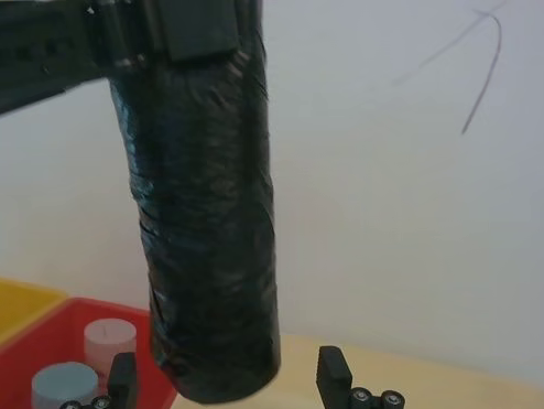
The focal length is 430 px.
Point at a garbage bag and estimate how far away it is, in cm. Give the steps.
Pixel: (204, 222)
Edges: (188, 68), (221, 403)
Size in pixels = √((221 − 188)² + (403 − 68)²) = 337 px
Real size ≈ 10.7 cm
Distance = focal length × real size / size in pixels = 430 × 10.7 / 337 = 13.7 cm
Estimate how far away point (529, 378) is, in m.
0.455
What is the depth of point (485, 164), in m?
0.402
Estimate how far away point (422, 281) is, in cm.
45.9
